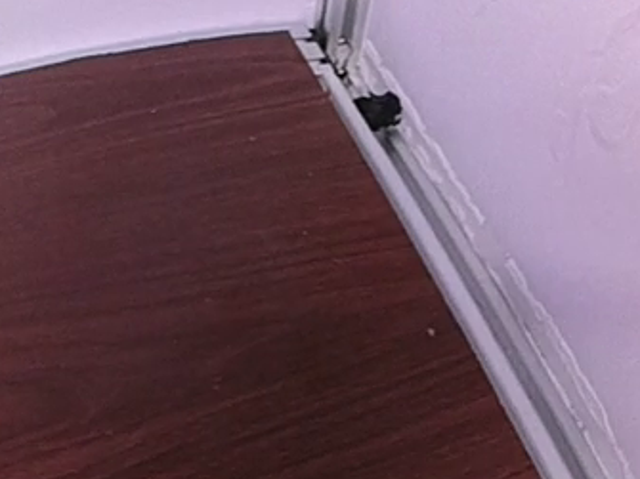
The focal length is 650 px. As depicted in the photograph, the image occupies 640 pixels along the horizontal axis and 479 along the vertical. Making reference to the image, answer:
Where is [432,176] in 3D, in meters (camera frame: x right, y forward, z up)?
(0.065, 0.372, 0.037)

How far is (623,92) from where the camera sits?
239 mm

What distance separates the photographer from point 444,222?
0.34 m

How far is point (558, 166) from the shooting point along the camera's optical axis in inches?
11.31

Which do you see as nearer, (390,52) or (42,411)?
(42,411)

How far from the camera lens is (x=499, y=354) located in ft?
0.92

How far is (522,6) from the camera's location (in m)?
0.29

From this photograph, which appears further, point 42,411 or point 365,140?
point 365,140

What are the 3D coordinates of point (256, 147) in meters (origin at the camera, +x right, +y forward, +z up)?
(-0.035, 0.356, 0.051)

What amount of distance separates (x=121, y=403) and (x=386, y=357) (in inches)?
4.45

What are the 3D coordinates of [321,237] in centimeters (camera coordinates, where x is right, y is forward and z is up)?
(0.1, 31.5, 0.1)

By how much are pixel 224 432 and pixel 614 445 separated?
16.7cm

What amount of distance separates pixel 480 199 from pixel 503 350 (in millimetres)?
97

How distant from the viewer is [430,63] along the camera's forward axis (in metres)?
0.38

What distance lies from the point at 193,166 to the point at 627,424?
0.25 metres

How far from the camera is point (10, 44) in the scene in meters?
0.40

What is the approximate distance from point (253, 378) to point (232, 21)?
0.943 ft

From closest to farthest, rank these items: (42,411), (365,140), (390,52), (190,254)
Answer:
(42,411)
(190,254)
(365,140)
(390,52)

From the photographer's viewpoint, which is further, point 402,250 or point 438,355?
point 402,250

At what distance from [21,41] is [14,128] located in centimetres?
9.0

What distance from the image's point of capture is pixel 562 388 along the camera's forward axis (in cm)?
27.2

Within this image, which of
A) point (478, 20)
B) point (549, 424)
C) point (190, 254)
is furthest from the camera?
point (478, 20)

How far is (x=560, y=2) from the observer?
0.27 metres
